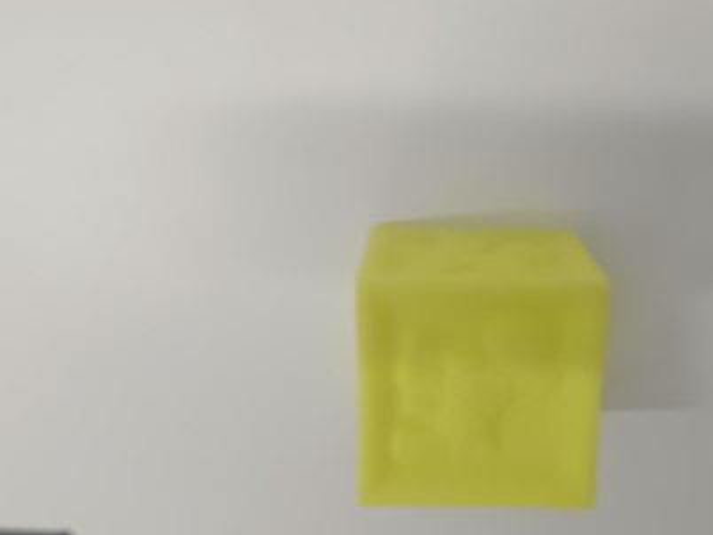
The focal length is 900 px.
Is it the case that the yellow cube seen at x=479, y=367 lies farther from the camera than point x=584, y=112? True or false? False.
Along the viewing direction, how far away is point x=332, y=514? 259 millimetres.
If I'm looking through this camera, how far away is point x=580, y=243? 219 millimetres.
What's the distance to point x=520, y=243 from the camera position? 220 millimetres.
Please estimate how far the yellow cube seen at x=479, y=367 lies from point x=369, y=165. 68 millimetres.
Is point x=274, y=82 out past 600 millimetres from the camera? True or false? False.
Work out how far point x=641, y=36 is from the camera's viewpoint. 220 millimetres.
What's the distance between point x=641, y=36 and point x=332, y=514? 155 millimetres.
